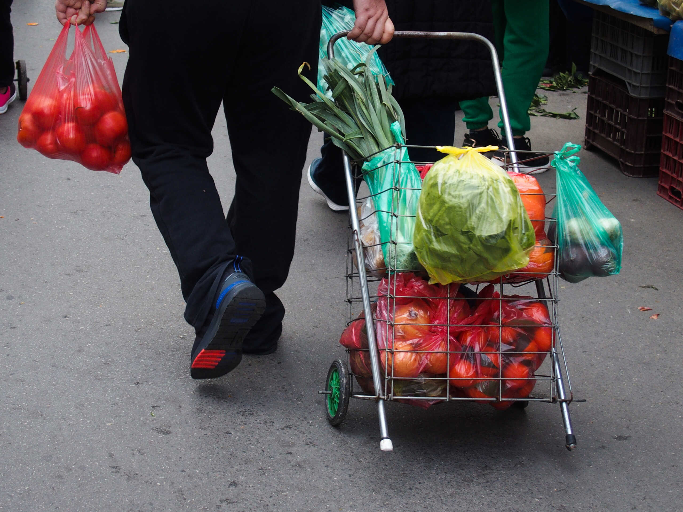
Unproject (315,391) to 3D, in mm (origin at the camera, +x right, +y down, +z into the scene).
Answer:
(-94, 495, 2785)

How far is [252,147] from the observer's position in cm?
257

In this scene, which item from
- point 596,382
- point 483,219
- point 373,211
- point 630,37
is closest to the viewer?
point 483,219

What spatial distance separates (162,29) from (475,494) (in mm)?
1656

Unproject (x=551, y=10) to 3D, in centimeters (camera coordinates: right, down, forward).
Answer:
(204, -238, 743)

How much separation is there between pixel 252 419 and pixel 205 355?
1.17 feet

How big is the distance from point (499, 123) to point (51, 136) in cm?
312

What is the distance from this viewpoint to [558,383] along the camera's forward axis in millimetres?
2393

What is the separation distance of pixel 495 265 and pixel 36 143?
164 cm

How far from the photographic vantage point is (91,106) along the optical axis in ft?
8.44

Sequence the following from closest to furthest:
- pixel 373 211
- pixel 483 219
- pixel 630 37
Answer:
1. pixel 483 219
2. pixel 373 211
3. pixel 630 37

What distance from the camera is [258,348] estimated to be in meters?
2.98

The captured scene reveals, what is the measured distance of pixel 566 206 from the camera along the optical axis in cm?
223

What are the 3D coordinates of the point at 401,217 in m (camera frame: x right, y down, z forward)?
(0.18, -0.12, 2.31)

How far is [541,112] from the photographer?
6.38 metres

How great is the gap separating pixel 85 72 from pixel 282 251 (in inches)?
35.9

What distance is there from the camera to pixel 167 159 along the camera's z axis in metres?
2.43

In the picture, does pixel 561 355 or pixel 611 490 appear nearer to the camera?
pixel 611 490

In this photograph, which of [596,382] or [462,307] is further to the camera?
[596,382]

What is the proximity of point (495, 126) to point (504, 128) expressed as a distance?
3.32 m

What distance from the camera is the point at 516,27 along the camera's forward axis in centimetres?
481

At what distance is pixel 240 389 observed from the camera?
9.11ft

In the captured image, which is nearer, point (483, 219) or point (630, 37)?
point (483, 219)
